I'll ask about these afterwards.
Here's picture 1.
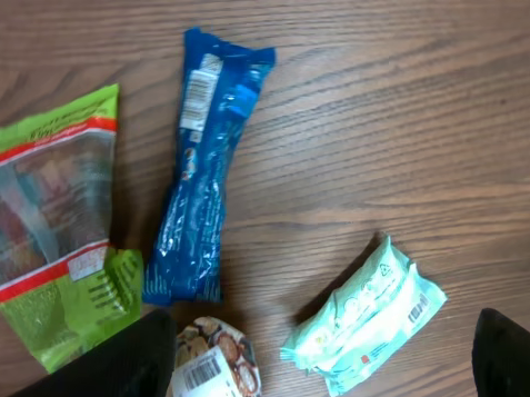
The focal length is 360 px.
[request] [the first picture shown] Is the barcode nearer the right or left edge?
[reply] right
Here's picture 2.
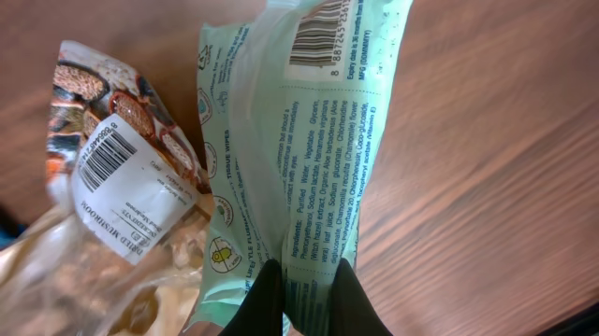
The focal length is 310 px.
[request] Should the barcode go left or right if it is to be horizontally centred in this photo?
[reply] right
